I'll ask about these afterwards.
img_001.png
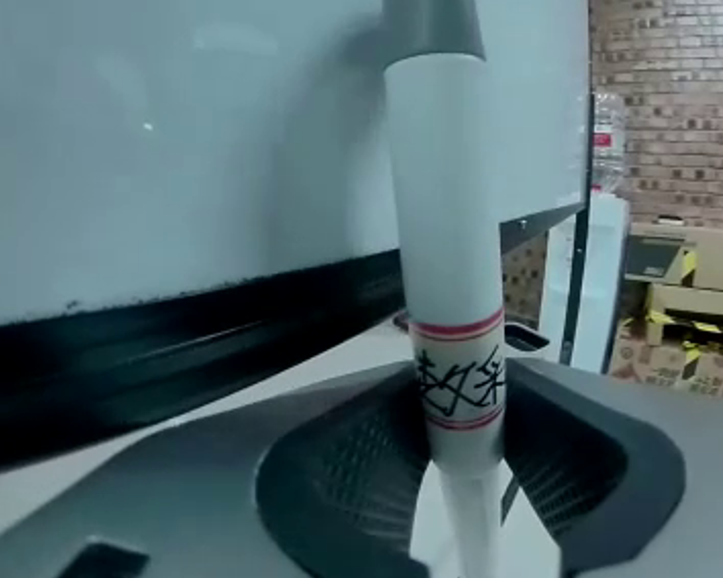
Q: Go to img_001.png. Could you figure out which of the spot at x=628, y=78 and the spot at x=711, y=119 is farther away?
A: The spot at x=628, y=78 is deeper.
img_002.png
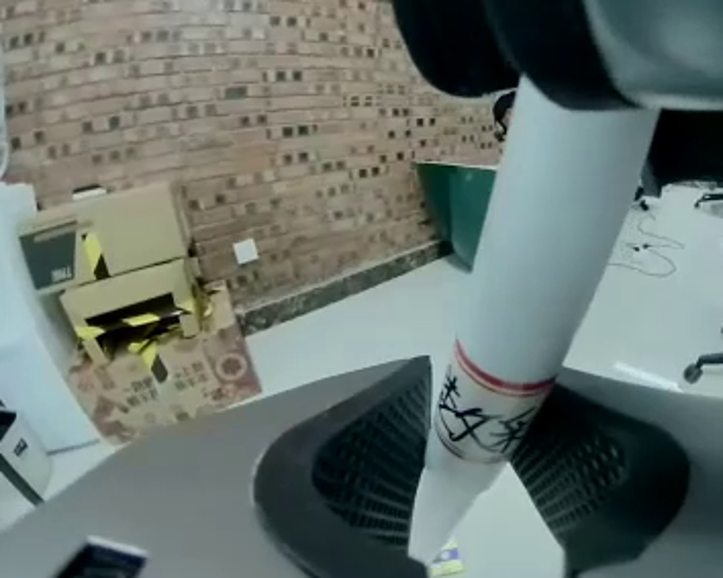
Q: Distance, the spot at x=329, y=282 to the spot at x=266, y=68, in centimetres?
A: Looks like 104.3 cm.
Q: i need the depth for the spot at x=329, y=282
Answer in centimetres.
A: Somewhere near 164.8 cm.
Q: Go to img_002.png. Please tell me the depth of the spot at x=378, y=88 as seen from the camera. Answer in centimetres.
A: Around 134.9 cm.
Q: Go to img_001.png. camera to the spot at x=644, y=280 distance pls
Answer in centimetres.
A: 87.0 cm or so.
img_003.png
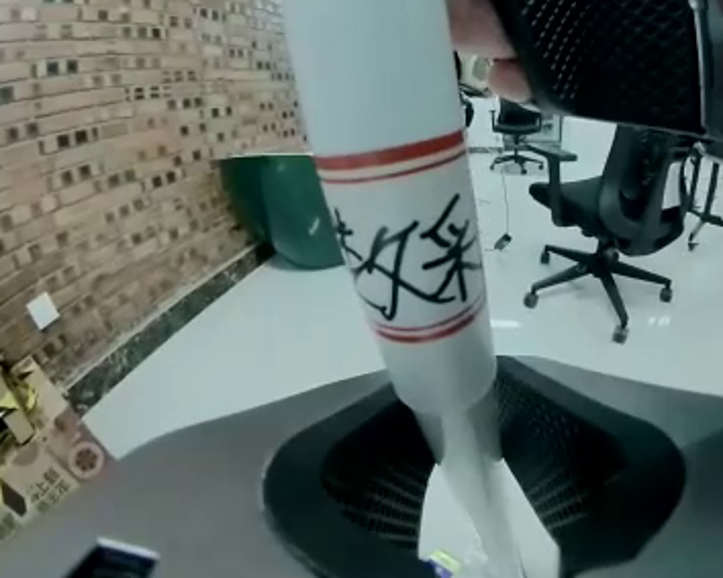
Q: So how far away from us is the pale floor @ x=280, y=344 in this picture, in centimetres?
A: Looks like 131.0 cm.
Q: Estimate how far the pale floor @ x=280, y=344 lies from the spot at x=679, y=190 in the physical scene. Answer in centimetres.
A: My estimate is 157.1 cm.
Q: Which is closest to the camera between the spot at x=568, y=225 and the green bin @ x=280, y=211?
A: That would be the spot at x=568, y=225.
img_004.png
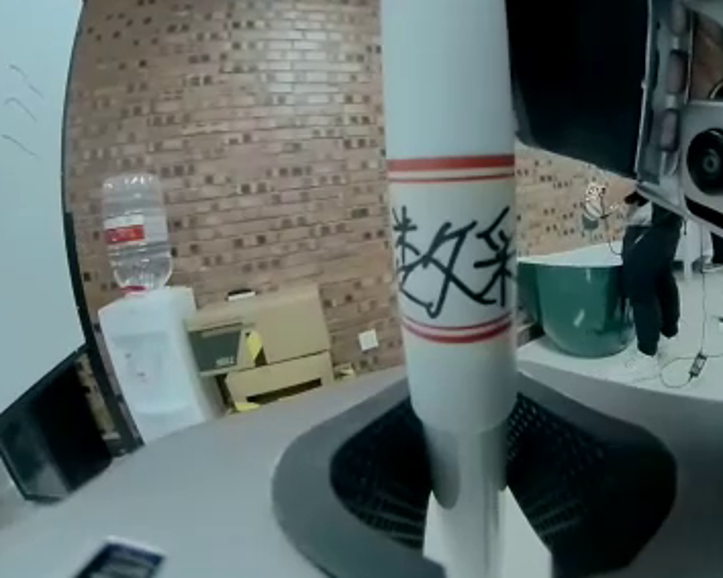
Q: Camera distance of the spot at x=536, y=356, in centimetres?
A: 177.8 cm.
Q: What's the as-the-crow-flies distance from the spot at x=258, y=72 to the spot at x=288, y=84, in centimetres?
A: Approximately 16.8 cm.
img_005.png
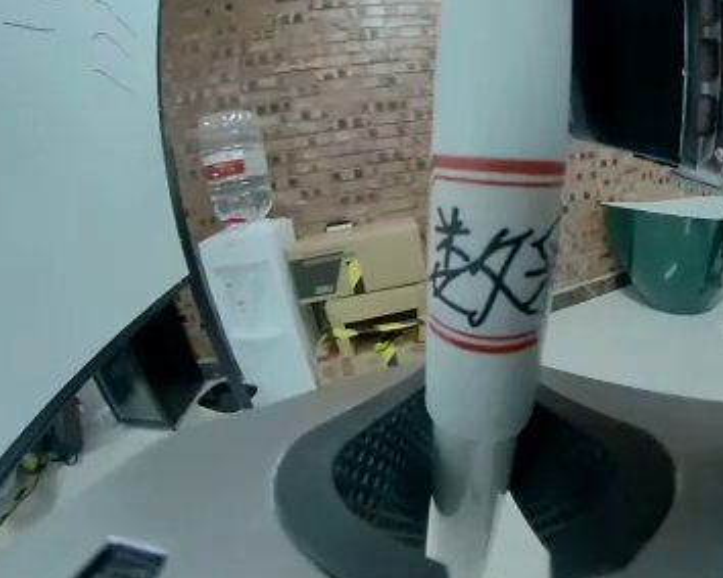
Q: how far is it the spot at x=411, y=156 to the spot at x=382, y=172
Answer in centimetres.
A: approx 16.0 cm
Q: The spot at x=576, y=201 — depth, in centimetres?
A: The spot at x=576, y=201 sits about 141.3 cm away.
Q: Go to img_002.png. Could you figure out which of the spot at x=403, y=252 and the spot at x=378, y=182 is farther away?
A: The spot at x=403, y=252 is farther.
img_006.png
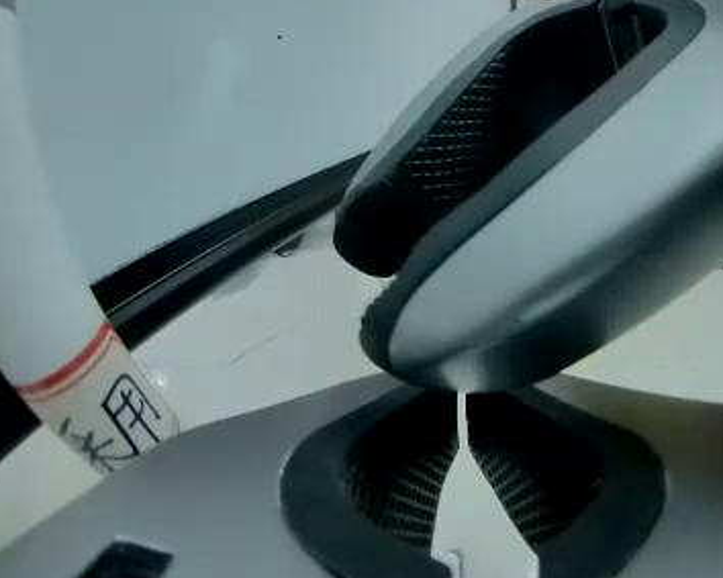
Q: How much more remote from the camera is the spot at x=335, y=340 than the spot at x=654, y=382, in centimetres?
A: Roughly 50.7 cm farther from the camera.
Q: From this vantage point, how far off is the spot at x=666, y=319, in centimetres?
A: 90.7 cm, roughly.
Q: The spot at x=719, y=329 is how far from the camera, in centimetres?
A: I'd estimate 75.9 cm.
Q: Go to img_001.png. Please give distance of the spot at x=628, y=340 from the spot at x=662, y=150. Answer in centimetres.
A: Estimated: 90.0 cm.
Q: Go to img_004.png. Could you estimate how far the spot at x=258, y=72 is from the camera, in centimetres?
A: It's about 132.3 cm away.
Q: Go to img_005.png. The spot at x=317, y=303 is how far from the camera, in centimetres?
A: I'd estimate 144.5 cm.
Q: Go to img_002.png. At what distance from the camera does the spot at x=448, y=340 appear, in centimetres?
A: About 128.4 cm from the camera.
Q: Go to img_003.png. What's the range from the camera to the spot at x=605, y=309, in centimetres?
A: It's 104.5 cm away.
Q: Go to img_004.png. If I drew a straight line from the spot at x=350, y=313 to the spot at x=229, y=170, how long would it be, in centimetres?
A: 90.8 cm
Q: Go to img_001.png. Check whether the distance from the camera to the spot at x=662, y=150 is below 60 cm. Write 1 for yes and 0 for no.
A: 0
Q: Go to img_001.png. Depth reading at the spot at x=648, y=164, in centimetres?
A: It's 92.1 cm away.
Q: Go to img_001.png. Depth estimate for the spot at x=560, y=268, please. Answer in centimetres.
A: 108.4 cm from the camera.
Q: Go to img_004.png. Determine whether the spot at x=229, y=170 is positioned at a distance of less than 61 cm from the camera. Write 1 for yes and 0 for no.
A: 0
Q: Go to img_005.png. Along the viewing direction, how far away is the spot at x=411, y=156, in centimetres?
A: Around 137.1 cm.
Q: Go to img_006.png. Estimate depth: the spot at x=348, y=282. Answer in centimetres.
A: 153.0 cm, roughly.
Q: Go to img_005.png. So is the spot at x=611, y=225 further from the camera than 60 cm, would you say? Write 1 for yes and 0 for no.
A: 1
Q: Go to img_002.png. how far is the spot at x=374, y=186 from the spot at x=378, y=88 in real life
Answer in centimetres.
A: approx 51.2 cm
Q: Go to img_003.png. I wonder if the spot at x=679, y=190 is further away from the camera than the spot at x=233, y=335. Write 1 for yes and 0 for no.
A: 0
